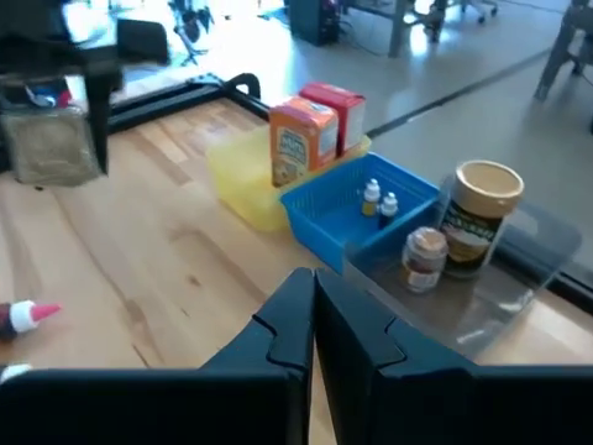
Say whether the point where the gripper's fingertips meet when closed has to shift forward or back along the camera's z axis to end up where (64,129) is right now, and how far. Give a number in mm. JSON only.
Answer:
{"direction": "forward", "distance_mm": 117}

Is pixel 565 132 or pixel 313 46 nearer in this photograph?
pixel 565 132

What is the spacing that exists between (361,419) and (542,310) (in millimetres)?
413

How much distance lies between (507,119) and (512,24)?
2.08 metres

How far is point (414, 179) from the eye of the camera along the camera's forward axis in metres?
0.48

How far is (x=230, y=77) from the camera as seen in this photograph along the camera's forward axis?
75.7 centimetres

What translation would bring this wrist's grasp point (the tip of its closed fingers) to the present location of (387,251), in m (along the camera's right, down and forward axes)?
(0.088, 0.012, 0.318)

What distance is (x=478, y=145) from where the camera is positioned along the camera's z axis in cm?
229.3

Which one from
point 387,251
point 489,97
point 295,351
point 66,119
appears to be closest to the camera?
point 295,351

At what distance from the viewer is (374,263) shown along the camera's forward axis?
16.75 inches

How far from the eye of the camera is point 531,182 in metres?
2.03

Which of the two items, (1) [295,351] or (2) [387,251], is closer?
(1) [295,351]

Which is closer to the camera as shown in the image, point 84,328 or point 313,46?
point 84,328

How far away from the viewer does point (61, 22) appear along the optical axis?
0.860 ft

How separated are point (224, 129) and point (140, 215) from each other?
0.24 metres

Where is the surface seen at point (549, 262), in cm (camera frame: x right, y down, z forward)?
(25.4, 4.0, 41.0)

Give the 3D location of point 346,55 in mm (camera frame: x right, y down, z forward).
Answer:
(412, -1382, 3329)

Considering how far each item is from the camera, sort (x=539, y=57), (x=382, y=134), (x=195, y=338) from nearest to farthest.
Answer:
(x=195, y=338)
(x=382, y=134)
(x=539, y=57)

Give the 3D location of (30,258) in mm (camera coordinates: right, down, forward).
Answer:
(-304, 42, 449)

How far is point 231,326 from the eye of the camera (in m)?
0.39

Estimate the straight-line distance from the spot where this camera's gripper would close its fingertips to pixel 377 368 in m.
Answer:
0.05

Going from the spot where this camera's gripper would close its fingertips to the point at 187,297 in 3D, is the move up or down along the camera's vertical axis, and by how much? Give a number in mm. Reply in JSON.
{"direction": "down", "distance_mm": 59}

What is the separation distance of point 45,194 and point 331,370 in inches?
22.67

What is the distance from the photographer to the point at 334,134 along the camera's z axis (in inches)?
18.30

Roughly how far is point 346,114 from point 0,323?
407 mm

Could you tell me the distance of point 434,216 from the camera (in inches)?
17.43

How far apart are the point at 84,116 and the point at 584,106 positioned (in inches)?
125.43
